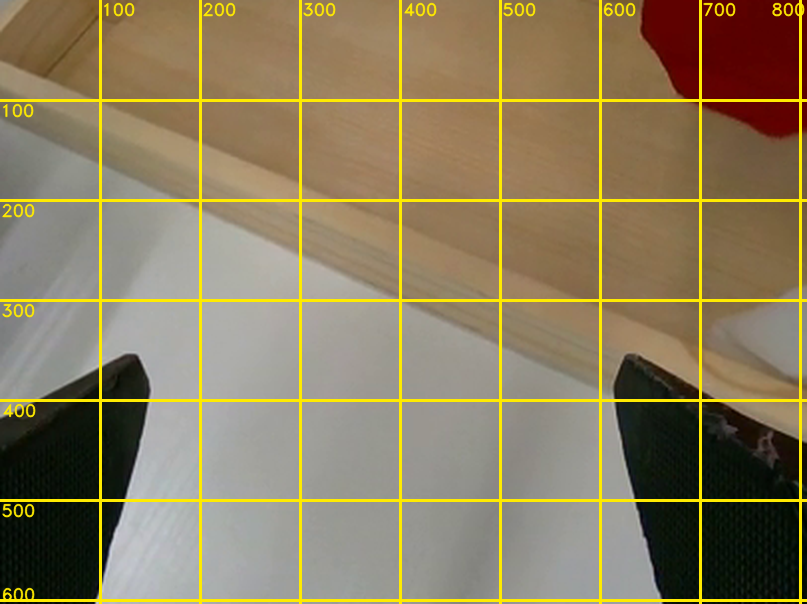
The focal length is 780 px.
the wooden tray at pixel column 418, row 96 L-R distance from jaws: Right 1.7cm.
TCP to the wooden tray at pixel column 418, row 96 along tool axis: 28.7cm.
